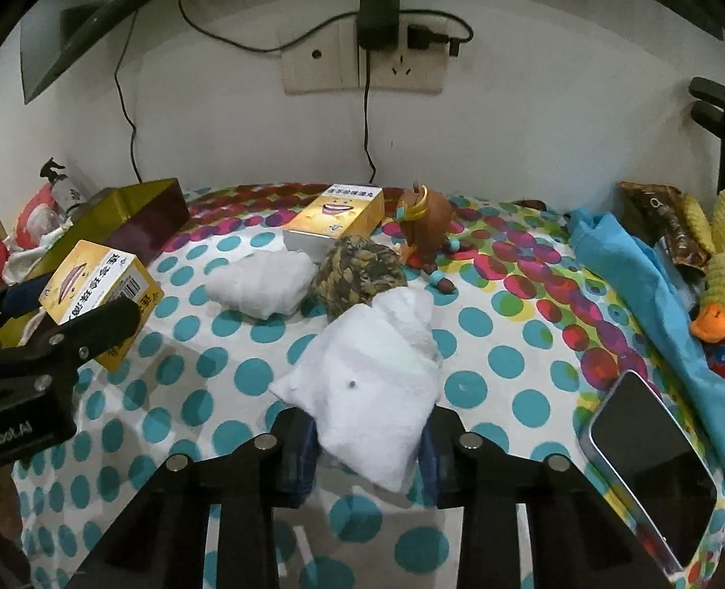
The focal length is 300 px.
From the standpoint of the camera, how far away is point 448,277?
21.7 cm

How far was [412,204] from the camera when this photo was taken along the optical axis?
0.19 meters

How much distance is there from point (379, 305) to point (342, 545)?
10.8cm

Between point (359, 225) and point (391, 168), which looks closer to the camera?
point (359, 225)

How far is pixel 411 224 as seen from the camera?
19.3cm

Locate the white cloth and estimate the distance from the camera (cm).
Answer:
[369, 391], 8.3 cm

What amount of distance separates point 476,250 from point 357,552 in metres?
0.23

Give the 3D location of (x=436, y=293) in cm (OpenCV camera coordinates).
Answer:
(5.1, -0.1, 20.6)

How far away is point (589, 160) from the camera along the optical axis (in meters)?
0.24

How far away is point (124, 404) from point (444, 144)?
0.37m

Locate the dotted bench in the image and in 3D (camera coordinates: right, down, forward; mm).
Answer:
(490, 328), at (84, 21, 183)

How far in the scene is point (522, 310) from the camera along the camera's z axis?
0.629 ft

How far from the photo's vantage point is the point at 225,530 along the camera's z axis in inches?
1.67

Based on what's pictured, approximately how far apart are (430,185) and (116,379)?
14.13 inches

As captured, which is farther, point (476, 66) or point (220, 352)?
point (476, 66)

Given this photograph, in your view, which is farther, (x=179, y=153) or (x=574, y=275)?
(x=179, y=153)

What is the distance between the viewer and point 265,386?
16.0cm

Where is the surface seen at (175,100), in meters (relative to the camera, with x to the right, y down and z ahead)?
(-0.253, -0.267, 0.286)

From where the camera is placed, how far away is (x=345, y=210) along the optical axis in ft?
0.76
